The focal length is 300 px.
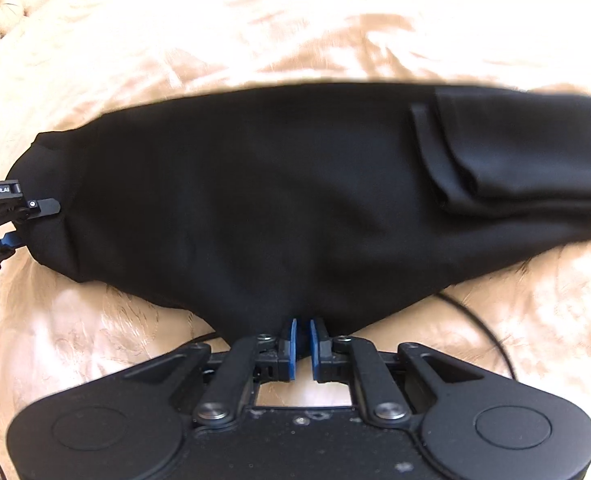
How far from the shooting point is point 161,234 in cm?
14.9

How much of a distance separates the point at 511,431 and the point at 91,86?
437mm

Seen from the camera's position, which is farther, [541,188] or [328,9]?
[328,9]

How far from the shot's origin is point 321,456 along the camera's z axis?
1.71 inches

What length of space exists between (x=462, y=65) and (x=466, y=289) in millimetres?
188

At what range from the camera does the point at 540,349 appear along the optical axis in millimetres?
118

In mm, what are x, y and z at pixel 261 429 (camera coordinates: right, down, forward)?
(-7, 38, 51)

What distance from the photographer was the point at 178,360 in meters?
0.079

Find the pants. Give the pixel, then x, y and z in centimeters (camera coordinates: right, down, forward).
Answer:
(279,195), at (-0.8, -2.2, 14.8)

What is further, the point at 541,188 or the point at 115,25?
the point at 115,25

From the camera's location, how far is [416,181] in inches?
5.55

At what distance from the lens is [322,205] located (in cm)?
14.4

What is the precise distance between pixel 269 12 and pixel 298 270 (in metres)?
0.277

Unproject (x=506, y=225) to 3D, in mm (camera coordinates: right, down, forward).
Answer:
(111, -9, 129)

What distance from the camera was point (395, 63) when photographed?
0.197 metres

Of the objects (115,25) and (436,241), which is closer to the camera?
(436,241)

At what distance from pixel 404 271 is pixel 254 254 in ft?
0.233

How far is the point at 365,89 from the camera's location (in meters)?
0.170
